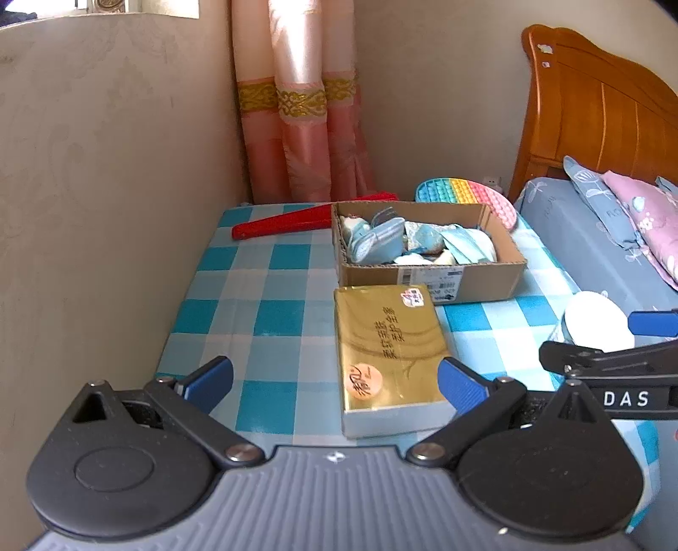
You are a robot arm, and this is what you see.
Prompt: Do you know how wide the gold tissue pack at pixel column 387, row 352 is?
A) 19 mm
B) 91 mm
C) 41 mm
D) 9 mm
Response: B) 91 mm

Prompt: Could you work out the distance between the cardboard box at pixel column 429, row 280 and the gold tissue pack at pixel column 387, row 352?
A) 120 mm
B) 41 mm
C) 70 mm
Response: A) 120 mm

